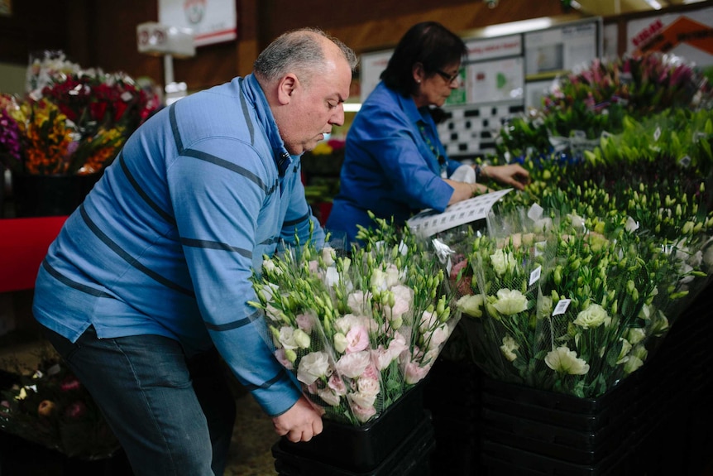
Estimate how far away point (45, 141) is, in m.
2.05
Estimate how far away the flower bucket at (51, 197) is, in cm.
201.2
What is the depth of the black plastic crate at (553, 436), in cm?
111.3
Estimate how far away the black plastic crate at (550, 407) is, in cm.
111.1
